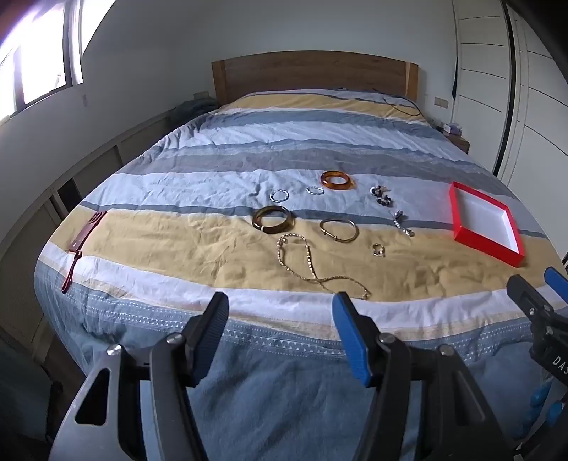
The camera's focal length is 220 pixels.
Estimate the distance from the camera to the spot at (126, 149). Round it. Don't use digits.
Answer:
forty-nine inches
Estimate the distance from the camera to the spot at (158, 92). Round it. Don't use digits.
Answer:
fifty-five inches
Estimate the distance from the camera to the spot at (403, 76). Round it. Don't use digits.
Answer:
fifty inches
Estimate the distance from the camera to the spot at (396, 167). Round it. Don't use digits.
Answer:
twenty-two inches
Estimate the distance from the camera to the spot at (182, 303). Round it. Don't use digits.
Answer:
eleven inches
